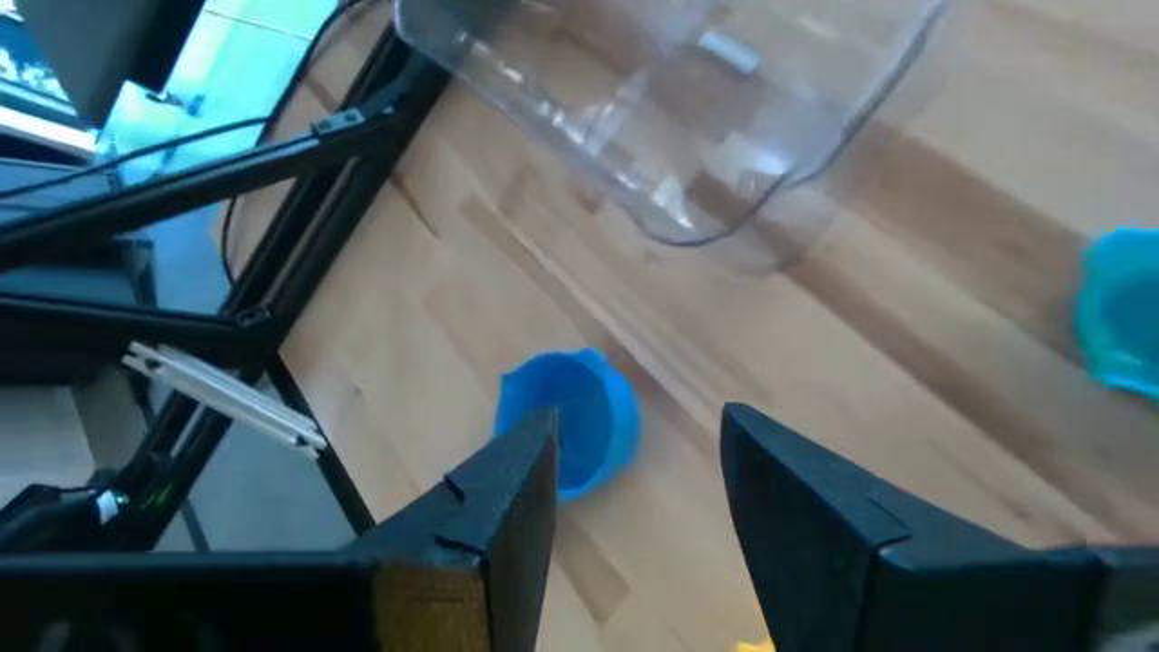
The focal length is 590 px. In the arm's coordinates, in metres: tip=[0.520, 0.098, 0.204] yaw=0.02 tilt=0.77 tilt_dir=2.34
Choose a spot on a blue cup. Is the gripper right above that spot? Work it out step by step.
Blue cup: pixel (569, 383)
Going straight down, the gripper lands at: (851, 430)
Gap right in the image: about -0.141 m
Gap up in the image: about 0.027 m
Image right, in the arm's axes = (cos(yaw), sin(yaw)) = (cos(0.02), sin(0.02)) = (1.000, 0.020)
Image up, in the arm's axes = (-sin(yaw), cos(yaw)) = (-0.020, 1.000)
Move = gap right * image right + gap up * image up = -0.141 * (1.000, 0.020) + 0.027 * (-0.020, 1.000) = (-0.142, 0.024) m
Target = tip + move = (0.520, 0.098) + (-0.142, 0.024) = (0.378, 0.122) m
Length of the move = sqrt((-0.142)^2 + 0.024^2) = 0.144 m
Lined up (within 0.02 m)? 0.144 >= 0.02, so no
